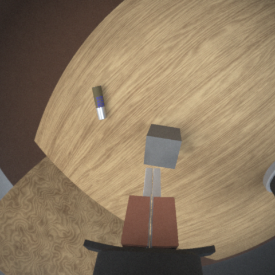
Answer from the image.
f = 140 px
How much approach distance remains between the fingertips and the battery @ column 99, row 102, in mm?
72 mm
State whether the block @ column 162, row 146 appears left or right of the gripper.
right
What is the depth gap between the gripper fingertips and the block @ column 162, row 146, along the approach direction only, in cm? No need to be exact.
3 cm
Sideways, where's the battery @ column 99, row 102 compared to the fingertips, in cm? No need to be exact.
8 cm left
